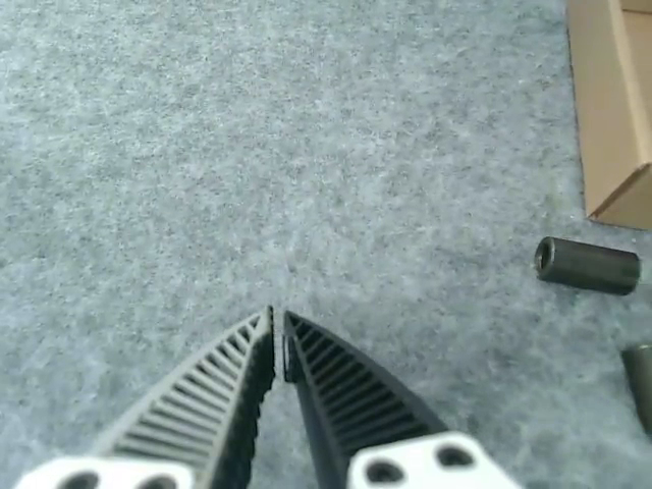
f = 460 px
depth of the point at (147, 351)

177 millimetres

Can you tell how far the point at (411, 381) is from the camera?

169 millimetres

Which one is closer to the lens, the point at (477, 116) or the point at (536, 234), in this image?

the point at (536, 234)

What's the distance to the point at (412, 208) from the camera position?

203 millimetres

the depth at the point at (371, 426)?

89 millimetres

